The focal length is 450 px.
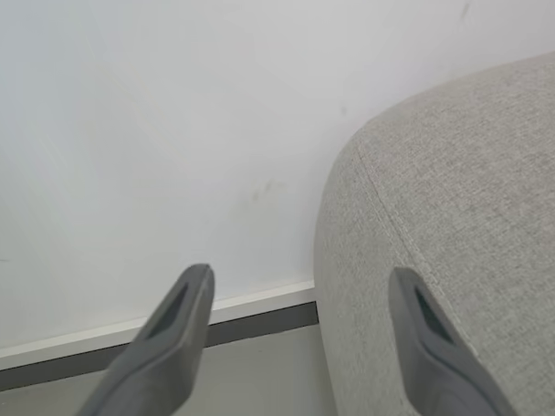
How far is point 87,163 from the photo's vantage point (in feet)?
1.493

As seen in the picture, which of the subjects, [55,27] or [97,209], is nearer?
[55,27]

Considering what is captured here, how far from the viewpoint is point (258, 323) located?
22.81 inches

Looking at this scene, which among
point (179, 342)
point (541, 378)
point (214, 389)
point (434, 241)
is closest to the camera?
point (179, 342)

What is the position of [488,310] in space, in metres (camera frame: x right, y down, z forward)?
(0.070, 0.034, 0.140)

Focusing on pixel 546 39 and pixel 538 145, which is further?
pixel 546 39

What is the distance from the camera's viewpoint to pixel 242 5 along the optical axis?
1.296 feet

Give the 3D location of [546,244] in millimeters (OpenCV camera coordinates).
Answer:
(92, 12, 145)

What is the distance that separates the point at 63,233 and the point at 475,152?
0.438 meters

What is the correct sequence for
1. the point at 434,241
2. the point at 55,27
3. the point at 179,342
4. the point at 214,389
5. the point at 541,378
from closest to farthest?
the point at 179,342 < the point at 541,378 < the point at 434,241 < the point at 55,27 < the point at 214,389

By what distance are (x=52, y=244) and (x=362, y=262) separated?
40.6 cm

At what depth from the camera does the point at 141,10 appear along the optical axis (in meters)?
0.391

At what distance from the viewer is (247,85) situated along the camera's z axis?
0.429m

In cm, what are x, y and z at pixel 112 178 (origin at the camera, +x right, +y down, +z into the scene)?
(-16.8, -2.9, 46.5)

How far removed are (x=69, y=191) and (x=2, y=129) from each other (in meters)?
0.080

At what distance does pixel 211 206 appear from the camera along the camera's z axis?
0.492 m

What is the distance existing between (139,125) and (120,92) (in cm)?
3.3

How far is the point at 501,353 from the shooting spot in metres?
0.127

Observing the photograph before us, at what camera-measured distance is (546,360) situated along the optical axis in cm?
11.7

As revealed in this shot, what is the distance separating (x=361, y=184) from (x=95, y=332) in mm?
451

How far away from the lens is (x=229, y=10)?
39.6 centimetres

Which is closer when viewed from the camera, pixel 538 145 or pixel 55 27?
pixel 538 145
